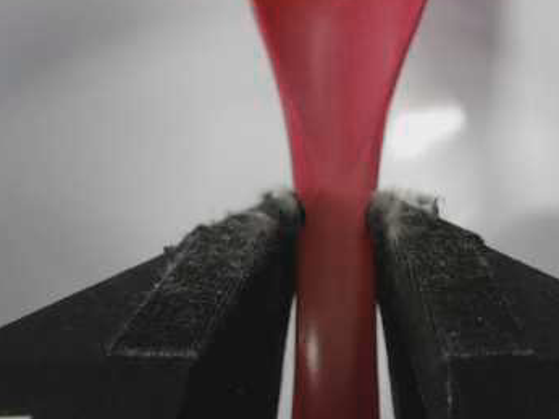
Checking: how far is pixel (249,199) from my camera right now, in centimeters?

approx. 22.9 centimeters

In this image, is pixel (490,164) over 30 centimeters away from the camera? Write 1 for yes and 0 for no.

0

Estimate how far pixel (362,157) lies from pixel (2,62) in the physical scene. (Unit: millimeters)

approx. 84 millimeters

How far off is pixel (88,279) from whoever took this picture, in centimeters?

approx. 21.8 centimeters

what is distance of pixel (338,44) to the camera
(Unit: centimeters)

approx. 17.7 centimeters

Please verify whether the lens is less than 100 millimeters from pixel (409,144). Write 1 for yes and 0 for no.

0

